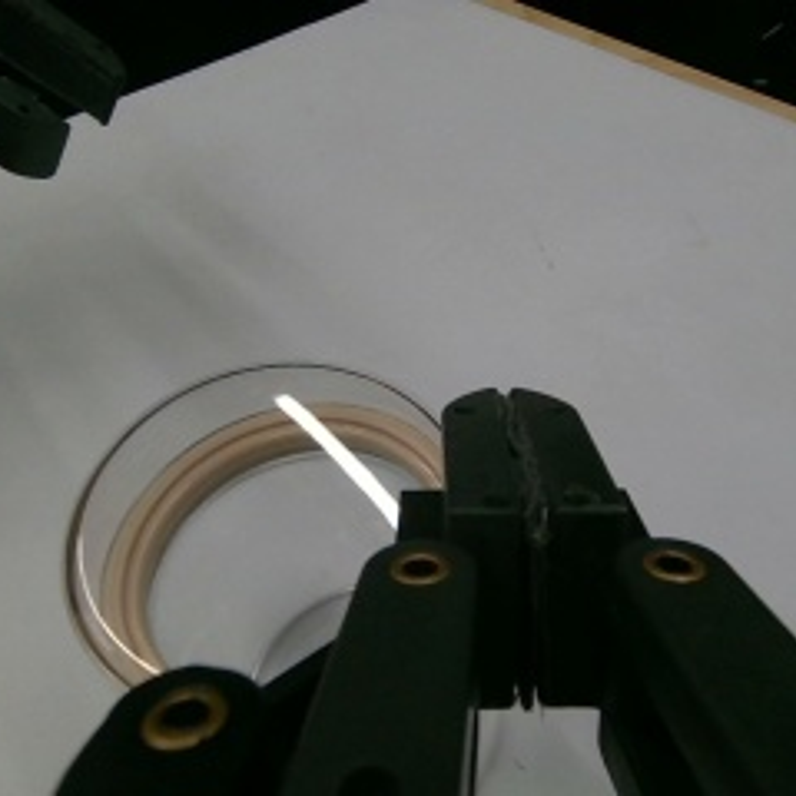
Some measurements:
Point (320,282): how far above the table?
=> 0.0 inches
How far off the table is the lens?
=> 8.6 inches
